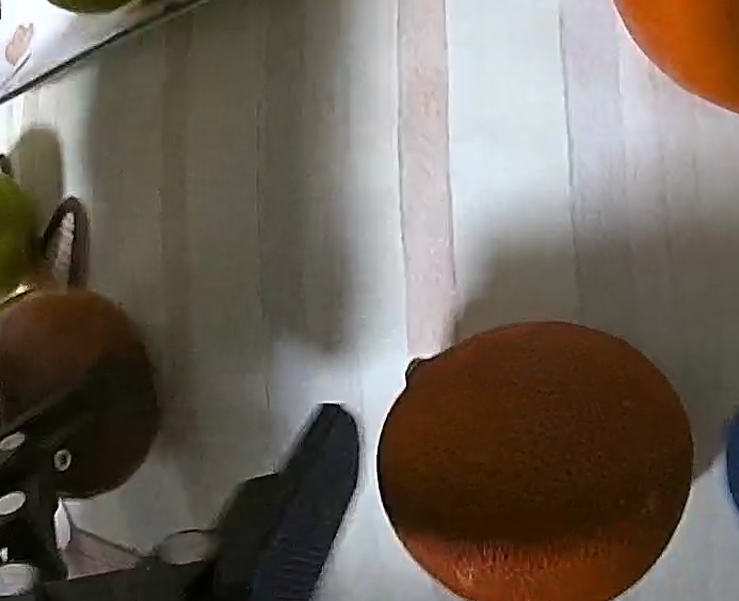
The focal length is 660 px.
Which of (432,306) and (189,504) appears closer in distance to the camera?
(432,306)

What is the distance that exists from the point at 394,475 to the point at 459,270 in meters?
0.055

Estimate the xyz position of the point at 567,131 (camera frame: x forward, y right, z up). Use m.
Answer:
(0.133, 0.042, 0.036)

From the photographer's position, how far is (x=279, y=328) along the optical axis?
17.6cm

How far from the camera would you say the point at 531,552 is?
0.328 feet

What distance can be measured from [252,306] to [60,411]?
0.060 metres

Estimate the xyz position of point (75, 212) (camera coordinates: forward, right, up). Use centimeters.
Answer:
(22.3, -10.9, 2.8)

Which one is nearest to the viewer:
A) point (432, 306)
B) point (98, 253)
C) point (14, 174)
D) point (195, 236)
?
point (432, 306)

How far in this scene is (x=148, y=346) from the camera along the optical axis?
0.671 ft

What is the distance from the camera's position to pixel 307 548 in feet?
0.311

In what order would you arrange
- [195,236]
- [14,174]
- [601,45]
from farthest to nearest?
[14,174] → [195,236] → [601,45]

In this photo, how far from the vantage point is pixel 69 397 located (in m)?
0.157

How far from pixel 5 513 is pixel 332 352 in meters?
0.090

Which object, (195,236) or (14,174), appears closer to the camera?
(195,236)

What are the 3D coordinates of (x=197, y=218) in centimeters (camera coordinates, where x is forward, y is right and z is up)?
(18.9, -5.1, 2.3)

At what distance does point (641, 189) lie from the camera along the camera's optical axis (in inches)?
4.97

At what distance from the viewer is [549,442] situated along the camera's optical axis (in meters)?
0.099

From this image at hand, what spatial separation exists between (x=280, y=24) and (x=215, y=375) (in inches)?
3.91

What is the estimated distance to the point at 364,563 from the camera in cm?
16.9

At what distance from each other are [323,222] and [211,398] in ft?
0.213

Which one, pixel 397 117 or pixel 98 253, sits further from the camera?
pixel 98 253

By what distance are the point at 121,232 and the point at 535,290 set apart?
13.9 cm

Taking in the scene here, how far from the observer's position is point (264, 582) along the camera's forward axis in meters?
0.079
